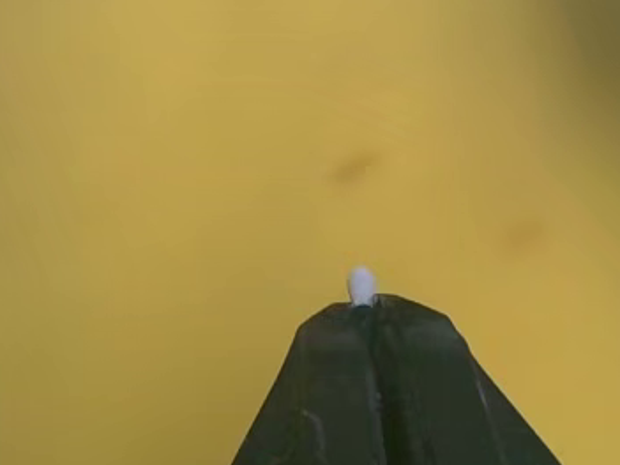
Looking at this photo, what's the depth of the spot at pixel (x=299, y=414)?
Somewhere near 6.8 cm.

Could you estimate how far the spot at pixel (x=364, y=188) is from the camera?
I'd say 15.3 cm.

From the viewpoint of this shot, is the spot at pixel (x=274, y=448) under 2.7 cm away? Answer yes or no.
no

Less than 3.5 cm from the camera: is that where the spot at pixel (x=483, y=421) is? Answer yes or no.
no

